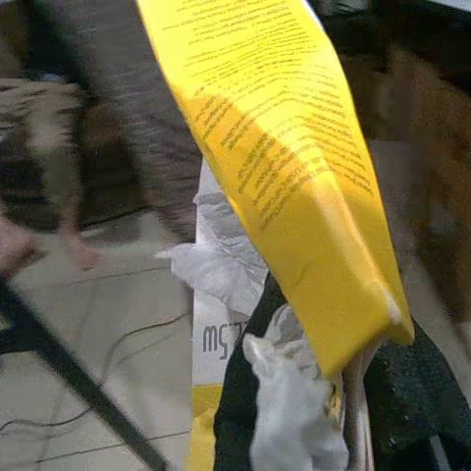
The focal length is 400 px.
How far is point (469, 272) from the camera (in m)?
0.86
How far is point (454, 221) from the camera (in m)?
0.89
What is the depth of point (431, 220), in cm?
101.2
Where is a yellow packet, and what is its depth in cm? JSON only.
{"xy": [250, 68], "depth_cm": 8.3}
